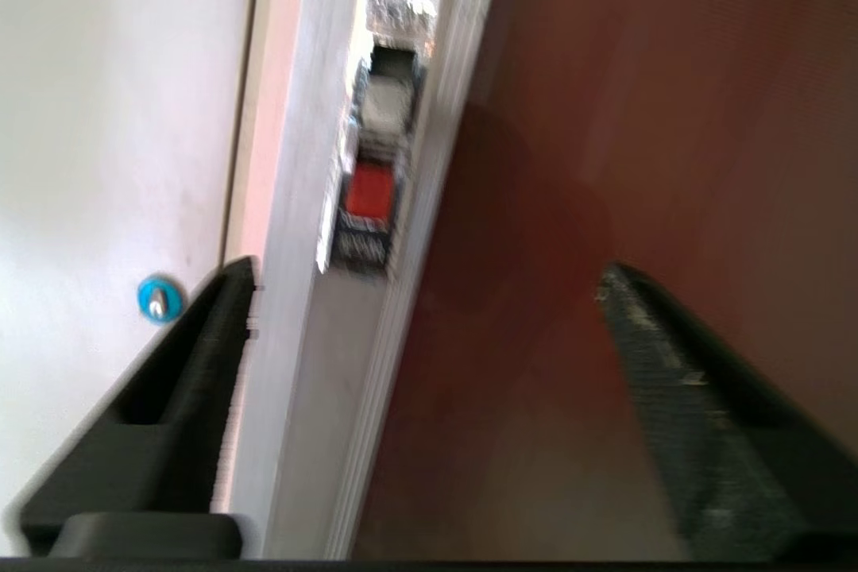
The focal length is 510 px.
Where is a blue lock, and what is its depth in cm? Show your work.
Location: (161, 300)
Edge pixels: (160, 276), (160, 323)
Apparent span = 323 − 276 = 47 px
True span ≈ 5.0 cm
Depth = focal length × true span ÷ apparent span = 510 × 5.0 ÷ 47 = 54.3 cm
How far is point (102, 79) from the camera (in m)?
0.484
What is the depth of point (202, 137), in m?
0.483
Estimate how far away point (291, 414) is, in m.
0.281
